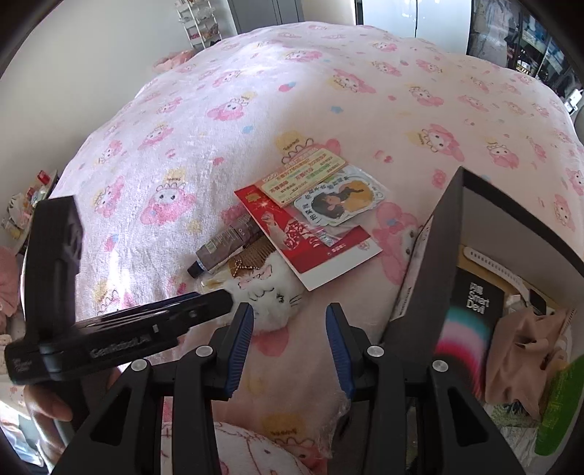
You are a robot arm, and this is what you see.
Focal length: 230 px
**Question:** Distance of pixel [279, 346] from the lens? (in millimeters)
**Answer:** 183 mm

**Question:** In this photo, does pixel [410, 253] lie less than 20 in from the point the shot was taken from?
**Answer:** Yes

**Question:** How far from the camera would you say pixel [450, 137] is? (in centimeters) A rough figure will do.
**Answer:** 26 cm

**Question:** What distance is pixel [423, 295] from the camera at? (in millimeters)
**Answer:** 129 mm

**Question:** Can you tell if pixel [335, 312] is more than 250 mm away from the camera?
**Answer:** No

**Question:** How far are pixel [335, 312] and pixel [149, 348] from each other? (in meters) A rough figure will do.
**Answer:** 0.10 m

